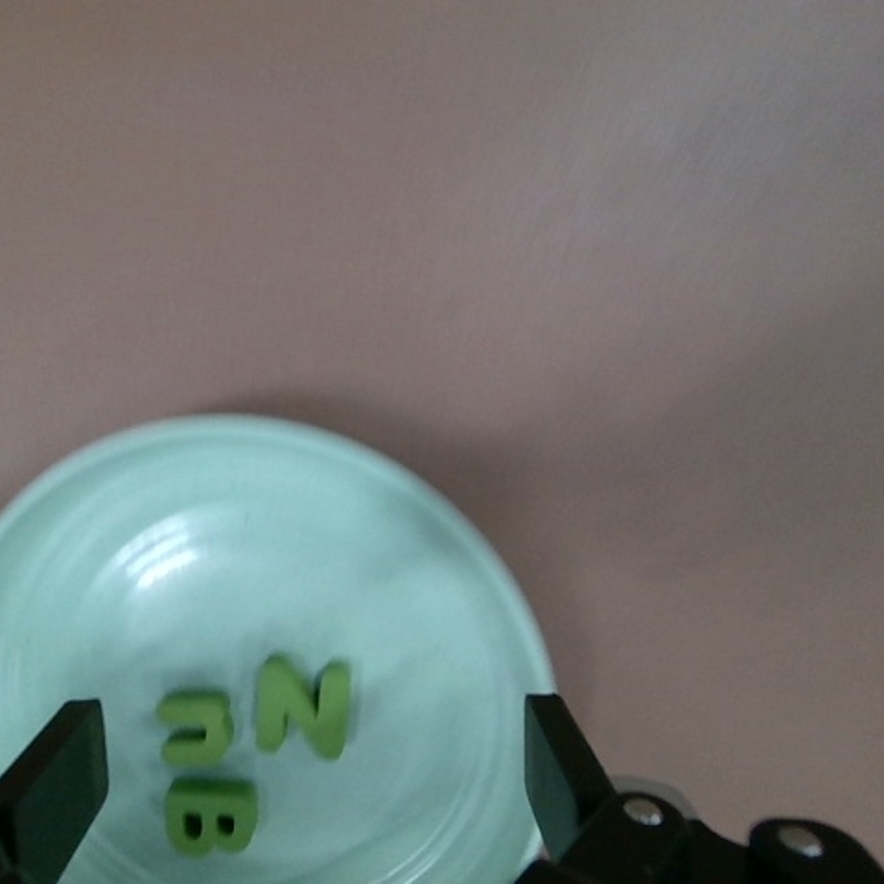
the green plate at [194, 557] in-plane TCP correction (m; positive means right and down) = -0.04, -0.01
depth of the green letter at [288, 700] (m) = 0.24
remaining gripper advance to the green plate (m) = 0.08
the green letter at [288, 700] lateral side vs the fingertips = left
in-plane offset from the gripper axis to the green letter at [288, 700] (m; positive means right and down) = -0.01, 0.03
